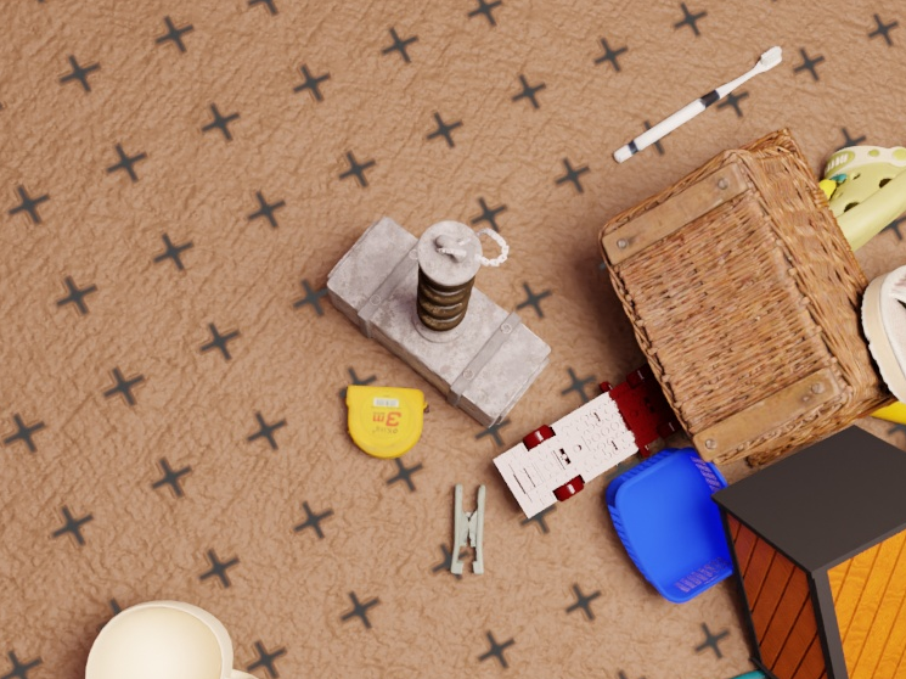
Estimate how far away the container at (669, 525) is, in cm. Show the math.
Opposite edges: (640, 462), (715, 585)
Actual span ≈ 12.0 cm
Span in pixels = √((715 - 640)² + (585 - 462)²) = 144 px
Focal length ≈ 1120 px
Distance from the camera = focal length × actual span / span in pixels = 1120 × 12.0 / 144 = 93.3 cm
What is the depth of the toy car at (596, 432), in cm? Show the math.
Opposite edges: (507, 486), (664, 397)
Actual span ≈ 15.1 cm
Span in pixels = √((664 - 507)² + (486 - 397)²) = 180 px
Distance from the camera = focal length × actual span / span in pixels = 1120 × 15.1 / 180 = 94.0 cm
